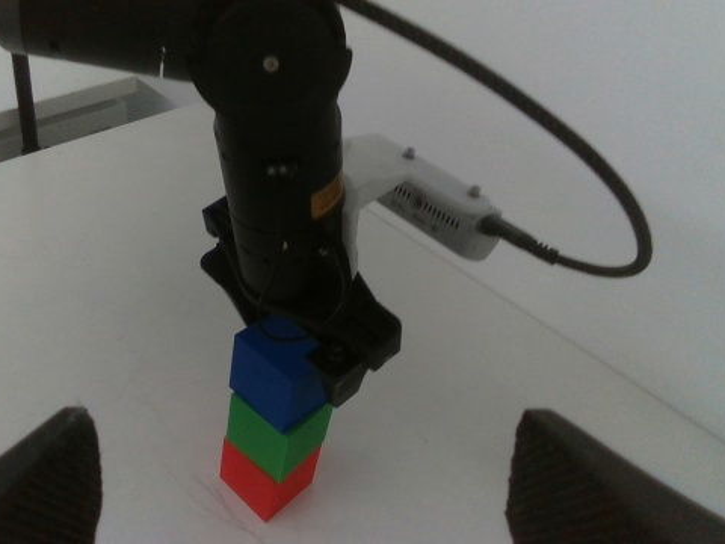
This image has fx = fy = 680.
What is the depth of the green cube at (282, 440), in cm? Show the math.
Real size ≈ 6.4 cm
Endpoints: (226, 434), (319, 445)
Size in pixels = √((319 - 226)² + (445 - 434)²) = 94 px
Distance = focal length · real size / size in pixels = 680 · 6.4 / 94 = 46.3 cm
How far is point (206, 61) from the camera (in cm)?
24.2
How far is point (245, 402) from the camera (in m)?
0.43
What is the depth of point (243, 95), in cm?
24.9
